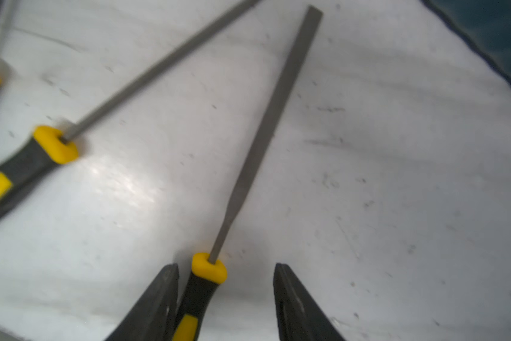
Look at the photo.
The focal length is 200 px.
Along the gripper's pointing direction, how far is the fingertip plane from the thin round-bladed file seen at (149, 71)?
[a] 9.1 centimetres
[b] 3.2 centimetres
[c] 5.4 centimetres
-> [b] 3.2 centimetres
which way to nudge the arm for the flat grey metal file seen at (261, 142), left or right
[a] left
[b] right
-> [b] right
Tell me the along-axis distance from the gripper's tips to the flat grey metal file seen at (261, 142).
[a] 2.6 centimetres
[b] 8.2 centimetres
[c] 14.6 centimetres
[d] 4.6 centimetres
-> [a] 2.6 centimetres
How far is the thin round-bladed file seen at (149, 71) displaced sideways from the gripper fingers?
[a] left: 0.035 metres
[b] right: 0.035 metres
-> [a] left: 0.035 metres
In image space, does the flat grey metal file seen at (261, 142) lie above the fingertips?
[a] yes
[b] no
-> [a] yes
